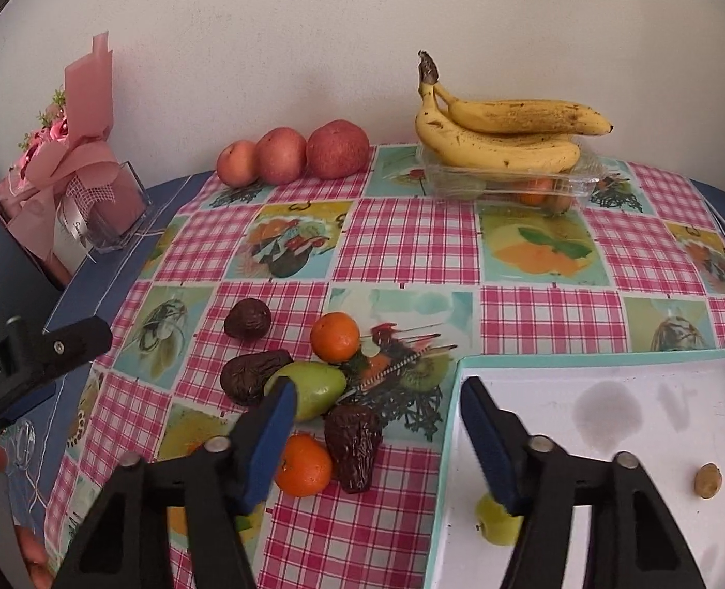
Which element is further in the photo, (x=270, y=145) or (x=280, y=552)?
(x=270, y=145)

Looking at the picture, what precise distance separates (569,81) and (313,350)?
41.2 centimetres

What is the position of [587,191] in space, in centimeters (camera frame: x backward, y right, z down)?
(-21.5, 19.4, -9.2)

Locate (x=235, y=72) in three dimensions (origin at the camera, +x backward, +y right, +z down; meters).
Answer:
(-0.340, -0.182, -0.313)

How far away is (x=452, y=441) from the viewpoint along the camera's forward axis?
0.166 m

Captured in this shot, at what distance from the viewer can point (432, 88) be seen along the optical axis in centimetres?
24.6

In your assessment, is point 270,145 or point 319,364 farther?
point 270,145

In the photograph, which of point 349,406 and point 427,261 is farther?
point 427,261

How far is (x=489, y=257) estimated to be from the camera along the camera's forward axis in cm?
23.7

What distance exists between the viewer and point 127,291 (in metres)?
0.328

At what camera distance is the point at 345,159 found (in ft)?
1.094

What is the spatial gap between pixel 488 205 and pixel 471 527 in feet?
0.879

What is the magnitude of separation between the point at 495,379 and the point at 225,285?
0.247m

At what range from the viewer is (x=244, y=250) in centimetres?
30.7

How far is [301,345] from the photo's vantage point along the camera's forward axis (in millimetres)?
233

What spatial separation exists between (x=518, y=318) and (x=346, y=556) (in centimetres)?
19.3

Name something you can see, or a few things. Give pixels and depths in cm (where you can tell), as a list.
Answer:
- small green fruit [496,519]: 11.0 cm
- pear [310,390]: 17.7 cm
- clear plastic box [511,178]
- white tray [608,359]: 14.8 cm

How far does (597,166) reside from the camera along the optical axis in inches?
8.42
